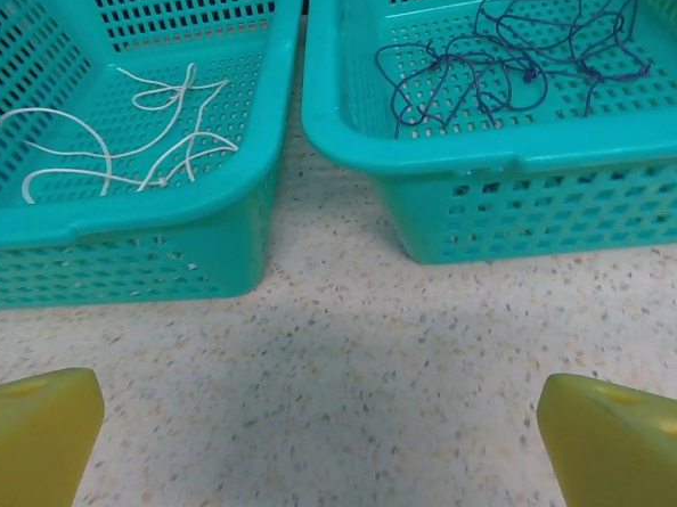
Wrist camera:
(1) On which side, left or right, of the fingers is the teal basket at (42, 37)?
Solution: left
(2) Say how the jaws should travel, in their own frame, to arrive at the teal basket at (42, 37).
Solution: 237 mm left, 52 mm up and 337 mm forward
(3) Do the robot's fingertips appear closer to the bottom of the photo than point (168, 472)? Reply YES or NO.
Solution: NO
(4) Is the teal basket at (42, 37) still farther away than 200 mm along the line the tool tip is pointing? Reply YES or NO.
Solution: YES
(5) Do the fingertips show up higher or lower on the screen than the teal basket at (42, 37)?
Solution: lower
